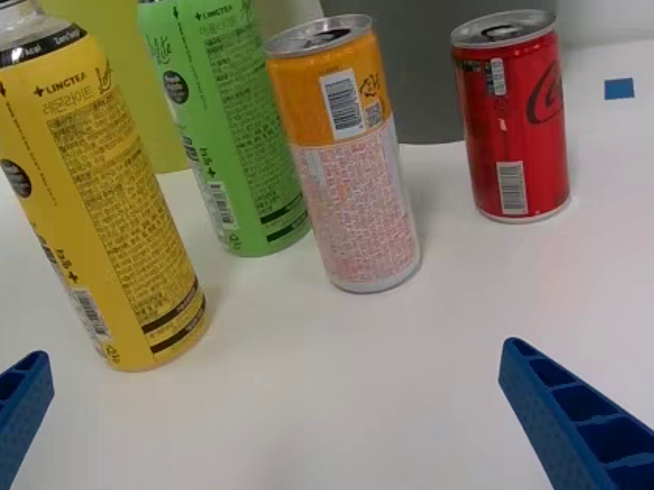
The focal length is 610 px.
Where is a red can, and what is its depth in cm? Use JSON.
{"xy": [509, 85], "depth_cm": 29.8}
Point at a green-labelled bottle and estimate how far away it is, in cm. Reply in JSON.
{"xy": [202, 33], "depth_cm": 31.6}
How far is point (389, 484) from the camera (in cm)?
22.0
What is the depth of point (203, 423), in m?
0.27
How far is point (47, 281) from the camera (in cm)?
42.4
